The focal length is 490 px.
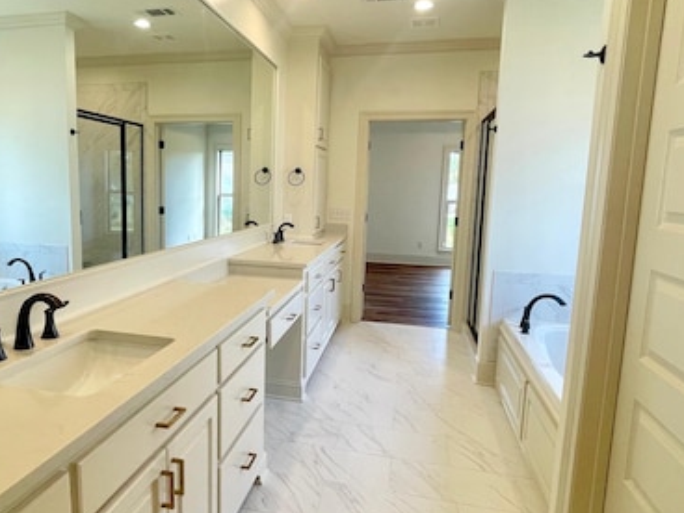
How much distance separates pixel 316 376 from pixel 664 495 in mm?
2518

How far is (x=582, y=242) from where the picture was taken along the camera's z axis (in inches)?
64.1

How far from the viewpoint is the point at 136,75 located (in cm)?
221

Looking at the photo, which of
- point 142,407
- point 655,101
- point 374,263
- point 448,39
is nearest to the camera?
point 142,407

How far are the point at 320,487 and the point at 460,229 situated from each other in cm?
303

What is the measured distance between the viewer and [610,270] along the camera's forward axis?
4.94 feet

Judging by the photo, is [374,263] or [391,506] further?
[374,263]

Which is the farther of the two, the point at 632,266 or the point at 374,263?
the point at 374,263

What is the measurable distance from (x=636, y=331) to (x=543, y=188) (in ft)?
7.38

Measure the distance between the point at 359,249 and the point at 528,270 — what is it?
1.74 meters

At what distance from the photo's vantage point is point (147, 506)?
1193 mm

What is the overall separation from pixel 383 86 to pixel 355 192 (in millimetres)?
1027

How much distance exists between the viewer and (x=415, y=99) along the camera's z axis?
4.66 meters

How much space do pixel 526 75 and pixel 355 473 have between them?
276 centimetres

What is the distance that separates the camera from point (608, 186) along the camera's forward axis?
4.84ft

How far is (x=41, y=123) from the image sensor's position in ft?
5.18

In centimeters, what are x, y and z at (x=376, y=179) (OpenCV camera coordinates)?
(54, -135, 864)

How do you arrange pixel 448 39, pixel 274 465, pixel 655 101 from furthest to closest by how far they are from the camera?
1. pixel 448 39
2. pixel 274 465
3. pixel 655 101

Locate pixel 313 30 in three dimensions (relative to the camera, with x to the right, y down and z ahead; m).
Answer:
(-0.27, -1.88, 4.06)

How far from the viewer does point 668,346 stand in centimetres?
130

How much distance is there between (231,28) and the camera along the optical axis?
2.90 metres

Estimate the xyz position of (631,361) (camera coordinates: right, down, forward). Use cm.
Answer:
(80, 30, 148)

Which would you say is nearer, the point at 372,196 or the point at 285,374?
the point at 285,374
